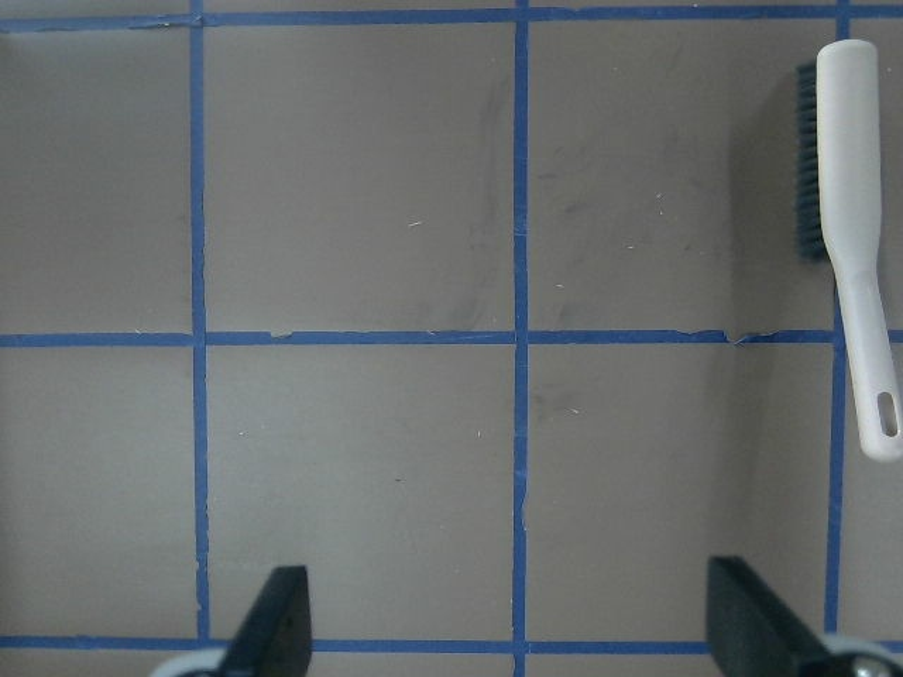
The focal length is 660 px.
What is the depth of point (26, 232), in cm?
49.8
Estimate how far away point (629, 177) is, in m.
0.486
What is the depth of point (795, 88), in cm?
48.1
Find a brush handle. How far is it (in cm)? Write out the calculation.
Position in the image: (848, 62)
Edges: (842, 42), (871, 455)
Apparent size = √((871 − 842)² + (455 − 42)²) = 414 px
Actual size ≈ 27.0 cm
Depth = focal length × actual size / apparent size = 660 × 27.0 / 414 = 43.0 cm
